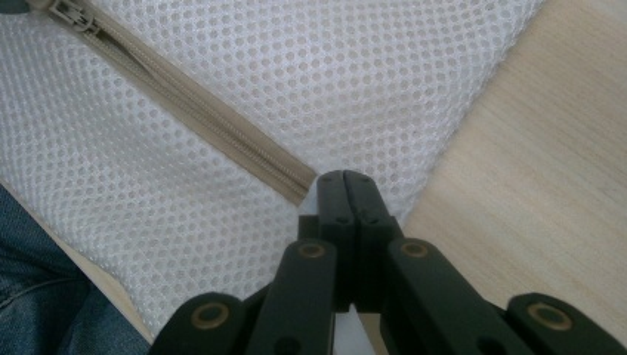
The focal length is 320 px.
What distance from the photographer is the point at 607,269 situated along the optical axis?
10.4cm

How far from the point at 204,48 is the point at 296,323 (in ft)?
0.341

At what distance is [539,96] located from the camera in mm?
111

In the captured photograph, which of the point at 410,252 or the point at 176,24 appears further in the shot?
the point at 176,24

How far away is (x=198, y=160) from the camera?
11.3cm

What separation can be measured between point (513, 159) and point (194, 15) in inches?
4.94

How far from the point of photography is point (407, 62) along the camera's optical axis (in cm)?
11.3

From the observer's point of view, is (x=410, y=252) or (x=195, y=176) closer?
(x=410, y=252)

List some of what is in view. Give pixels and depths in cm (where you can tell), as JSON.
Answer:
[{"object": "slider", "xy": [73, 15]}, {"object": "beige zipper", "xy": [200, 111], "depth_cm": 11.5}]

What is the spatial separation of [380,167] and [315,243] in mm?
50

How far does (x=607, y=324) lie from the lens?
103mm

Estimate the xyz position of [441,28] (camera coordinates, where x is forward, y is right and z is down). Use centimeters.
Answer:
(11.5, 4.7, -5.4)

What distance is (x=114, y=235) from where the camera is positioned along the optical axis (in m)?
0.111

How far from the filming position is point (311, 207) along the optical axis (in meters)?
0.099

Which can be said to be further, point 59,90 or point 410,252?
point 59,90

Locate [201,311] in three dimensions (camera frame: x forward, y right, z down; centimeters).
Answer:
(5.4, -1.9, 2.3)

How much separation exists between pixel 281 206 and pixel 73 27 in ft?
0.323

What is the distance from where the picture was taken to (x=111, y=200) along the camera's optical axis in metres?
0.115
